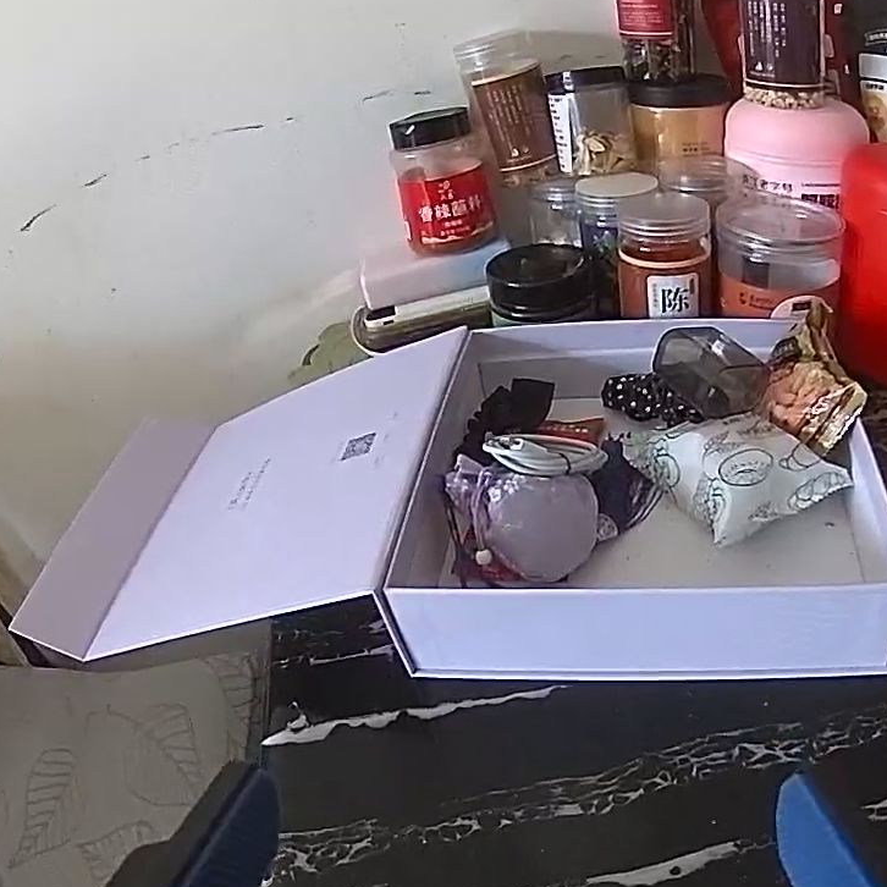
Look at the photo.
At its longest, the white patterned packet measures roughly 10 centimetres.
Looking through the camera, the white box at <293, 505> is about 39 centimetres away.
